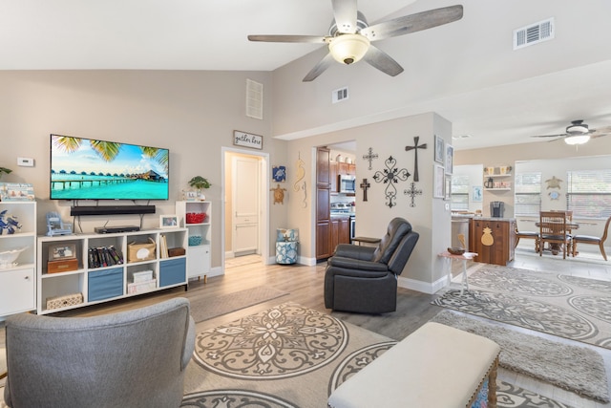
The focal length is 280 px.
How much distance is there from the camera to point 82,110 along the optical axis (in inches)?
133

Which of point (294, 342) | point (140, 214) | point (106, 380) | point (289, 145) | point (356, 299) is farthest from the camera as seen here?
point (289, 145)

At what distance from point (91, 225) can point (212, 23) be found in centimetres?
280

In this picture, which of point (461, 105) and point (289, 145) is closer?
point (461, 105)

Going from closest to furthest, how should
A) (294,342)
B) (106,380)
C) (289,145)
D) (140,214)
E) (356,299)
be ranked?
(106,380) → (294,342) → (356,299) → (140,214) → (289,145)

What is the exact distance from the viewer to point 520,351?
93.4 inches

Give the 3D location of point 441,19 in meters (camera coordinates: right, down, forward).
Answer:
(1.02, -1.38, 2.11)

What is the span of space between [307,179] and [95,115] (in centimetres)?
341

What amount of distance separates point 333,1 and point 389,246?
236 cm

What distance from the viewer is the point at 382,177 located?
4.41 meters

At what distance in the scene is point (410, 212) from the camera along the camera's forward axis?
4.10 m

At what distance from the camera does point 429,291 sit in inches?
154

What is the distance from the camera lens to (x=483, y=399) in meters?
1.84

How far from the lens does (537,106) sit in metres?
3.81

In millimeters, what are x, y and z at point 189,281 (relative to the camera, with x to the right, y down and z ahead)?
(-1810, 1207, 4410)

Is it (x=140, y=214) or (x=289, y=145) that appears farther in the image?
(x=289, y=145)

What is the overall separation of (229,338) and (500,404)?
211 centimetres

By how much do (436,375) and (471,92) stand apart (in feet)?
10.0

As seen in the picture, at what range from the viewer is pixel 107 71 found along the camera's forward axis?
3541 mm

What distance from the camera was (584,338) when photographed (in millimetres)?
2627

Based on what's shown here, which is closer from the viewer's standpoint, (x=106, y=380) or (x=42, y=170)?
(x=106, y=380)

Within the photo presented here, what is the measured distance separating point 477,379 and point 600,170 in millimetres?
9293

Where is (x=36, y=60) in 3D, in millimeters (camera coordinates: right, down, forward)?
(-2775, -1478, 2918)
